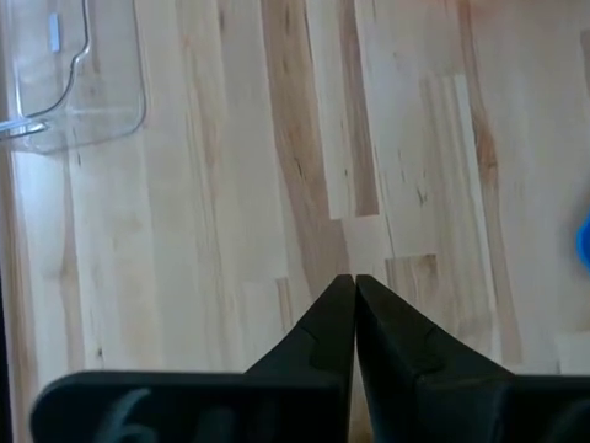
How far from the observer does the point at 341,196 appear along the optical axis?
35.9 centimetres

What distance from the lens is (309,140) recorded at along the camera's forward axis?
0.369 m

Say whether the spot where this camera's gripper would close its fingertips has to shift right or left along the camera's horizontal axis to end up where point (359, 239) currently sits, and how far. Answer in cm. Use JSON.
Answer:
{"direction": "right", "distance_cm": 4.1}

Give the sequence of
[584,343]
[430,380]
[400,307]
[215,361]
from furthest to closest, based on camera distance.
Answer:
[215,361], [584,343], [400,307], [430,380]

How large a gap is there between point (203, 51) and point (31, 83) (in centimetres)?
19.9

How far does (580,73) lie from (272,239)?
11.79 inches

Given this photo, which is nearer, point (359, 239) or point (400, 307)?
point (400, 307)

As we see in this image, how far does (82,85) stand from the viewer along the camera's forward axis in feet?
1.406

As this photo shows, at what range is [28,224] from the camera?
438 mm

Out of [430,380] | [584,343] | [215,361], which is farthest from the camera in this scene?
[215,361]

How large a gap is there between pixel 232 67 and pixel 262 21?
0.051 meters

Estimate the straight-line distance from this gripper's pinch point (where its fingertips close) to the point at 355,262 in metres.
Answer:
0.249

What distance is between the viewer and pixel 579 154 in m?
0.312

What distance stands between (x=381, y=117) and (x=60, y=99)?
0.336 metres

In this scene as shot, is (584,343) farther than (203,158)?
No

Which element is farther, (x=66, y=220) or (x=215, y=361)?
(x=66, y=220)

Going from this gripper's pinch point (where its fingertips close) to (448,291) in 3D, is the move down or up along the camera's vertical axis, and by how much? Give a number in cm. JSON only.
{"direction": "down", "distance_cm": 4.0}

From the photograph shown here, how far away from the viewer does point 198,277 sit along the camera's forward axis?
1.278 feet

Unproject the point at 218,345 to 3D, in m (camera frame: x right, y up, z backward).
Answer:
(-0.072, -0.117, -0.382)

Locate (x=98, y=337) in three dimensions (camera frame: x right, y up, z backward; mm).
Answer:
(-197, -118, -413)

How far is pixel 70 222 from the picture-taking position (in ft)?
1.398

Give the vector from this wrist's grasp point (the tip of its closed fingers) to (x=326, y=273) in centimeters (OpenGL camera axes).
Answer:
(1.2, -2.7, -25.1)

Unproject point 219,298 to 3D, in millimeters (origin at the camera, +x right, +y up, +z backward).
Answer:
(-71, -73, -383)

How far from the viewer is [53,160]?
434mm

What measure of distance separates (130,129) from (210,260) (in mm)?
157

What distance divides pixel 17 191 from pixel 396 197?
39.7 cm

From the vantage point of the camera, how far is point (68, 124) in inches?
16.98
